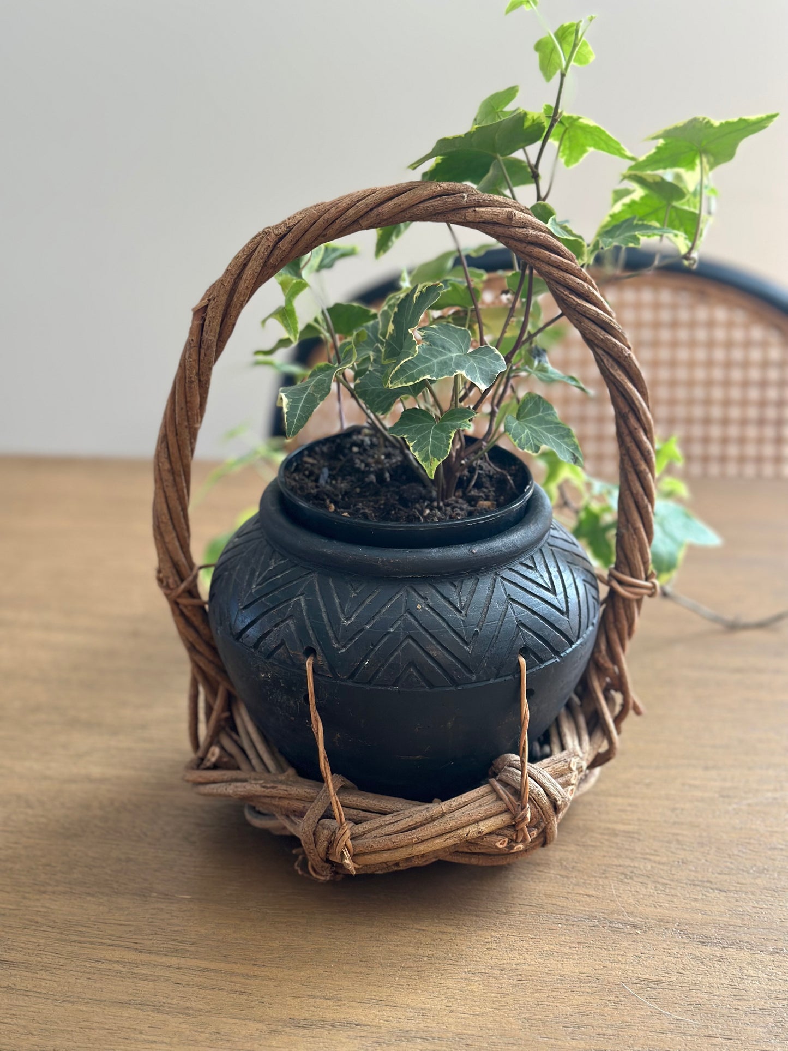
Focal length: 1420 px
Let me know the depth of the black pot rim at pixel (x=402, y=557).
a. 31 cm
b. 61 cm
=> b
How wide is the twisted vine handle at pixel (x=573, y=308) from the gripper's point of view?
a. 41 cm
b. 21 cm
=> b
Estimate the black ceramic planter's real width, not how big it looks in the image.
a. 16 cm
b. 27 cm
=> a
